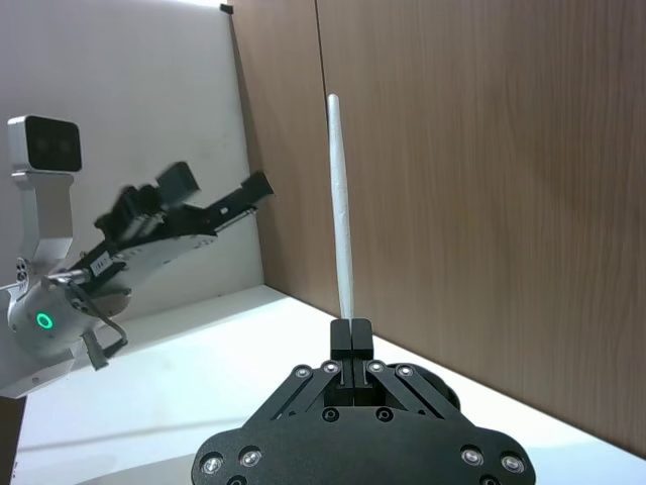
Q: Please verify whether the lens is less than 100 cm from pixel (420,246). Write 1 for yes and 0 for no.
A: 1
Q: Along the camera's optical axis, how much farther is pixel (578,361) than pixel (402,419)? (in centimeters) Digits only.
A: 28.5
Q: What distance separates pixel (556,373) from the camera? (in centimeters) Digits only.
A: 41.7
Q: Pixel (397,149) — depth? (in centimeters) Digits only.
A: 54.0
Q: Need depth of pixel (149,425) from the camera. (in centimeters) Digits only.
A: 48.1
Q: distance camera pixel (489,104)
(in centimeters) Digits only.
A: 41.5
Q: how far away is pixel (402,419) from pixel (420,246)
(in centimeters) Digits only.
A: 45.0
